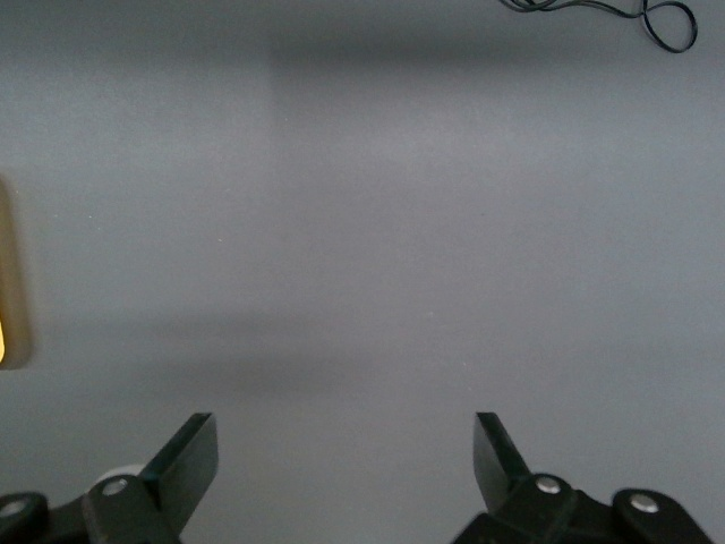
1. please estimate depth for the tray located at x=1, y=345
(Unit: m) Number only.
0.558
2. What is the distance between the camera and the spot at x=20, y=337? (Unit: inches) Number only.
22.9
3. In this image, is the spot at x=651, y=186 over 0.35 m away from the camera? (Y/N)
Y.
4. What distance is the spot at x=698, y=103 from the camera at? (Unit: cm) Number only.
54.3
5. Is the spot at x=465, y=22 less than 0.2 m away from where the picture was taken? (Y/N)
N.
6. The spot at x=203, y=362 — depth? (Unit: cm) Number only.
59.4
